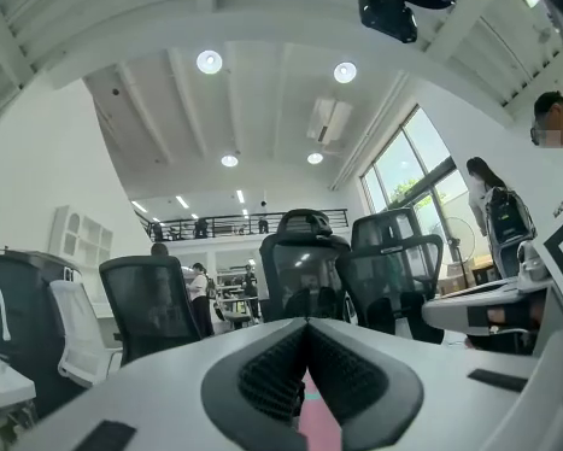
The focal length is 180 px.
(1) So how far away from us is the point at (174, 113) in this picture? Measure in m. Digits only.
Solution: 4.547
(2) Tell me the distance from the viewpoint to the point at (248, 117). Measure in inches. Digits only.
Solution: 187.8
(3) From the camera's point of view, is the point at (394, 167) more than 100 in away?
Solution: yes
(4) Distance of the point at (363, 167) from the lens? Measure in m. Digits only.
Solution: 5.111
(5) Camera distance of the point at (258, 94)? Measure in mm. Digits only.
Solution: 4155
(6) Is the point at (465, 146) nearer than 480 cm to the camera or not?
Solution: yes
